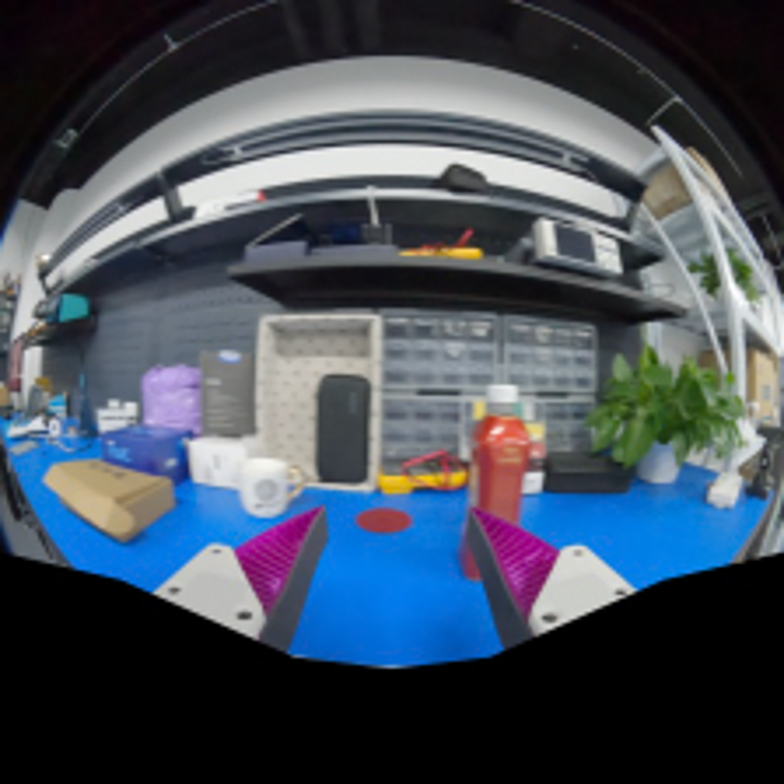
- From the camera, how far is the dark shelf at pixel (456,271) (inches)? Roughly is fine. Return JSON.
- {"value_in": 22}
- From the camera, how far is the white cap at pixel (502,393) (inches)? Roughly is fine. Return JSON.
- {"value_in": 12}
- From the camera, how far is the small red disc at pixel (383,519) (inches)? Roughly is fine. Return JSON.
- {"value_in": 18}
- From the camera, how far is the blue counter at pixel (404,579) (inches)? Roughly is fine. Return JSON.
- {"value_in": 12}
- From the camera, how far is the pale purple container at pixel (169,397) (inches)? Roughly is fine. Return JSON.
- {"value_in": 24}
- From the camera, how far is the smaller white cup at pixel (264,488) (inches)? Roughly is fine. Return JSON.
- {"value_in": 17}
